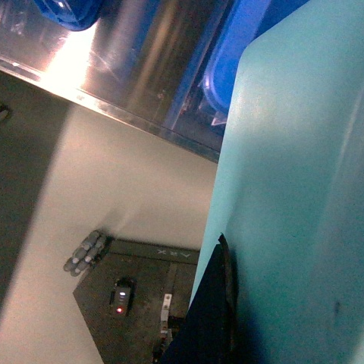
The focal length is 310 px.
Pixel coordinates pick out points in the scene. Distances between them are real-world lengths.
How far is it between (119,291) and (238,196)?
83.3cm

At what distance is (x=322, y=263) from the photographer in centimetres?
5.8

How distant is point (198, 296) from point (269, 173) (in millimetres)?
39

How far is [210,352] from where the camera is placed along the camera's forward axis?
6.5 cm

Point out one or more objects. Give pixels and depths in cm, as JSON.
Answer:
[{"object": "box wall", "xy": [319, 189], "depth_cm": 6.3}]

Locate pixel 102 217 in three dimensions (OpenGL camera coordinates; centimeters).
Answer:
(-25.0, -11.3, -99.9)

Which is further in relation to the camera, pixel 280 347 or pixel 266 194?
pixel 266 194

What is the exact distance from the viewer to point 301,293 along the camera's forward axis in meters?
0.060

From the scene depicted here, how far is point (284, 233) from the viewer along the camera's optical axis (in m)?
0.071

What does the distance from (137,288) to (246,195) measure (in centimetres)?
86.1

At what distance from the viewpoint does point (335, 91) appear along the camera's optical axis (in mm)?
66

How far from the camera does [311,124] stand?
0.072 m

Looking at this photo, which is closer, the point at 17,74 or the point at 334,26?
the point at 334,26

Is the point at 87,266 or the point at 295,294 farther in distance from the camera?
the point at 87,266

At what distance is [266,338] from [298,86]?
65mm

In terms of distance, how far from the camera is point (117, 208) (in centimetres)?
99.8

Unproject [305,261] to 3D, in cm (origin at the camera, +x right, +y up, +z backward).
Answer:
(2.6, -1.6, -6.2)

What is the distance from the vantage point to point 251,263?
8.1 cm
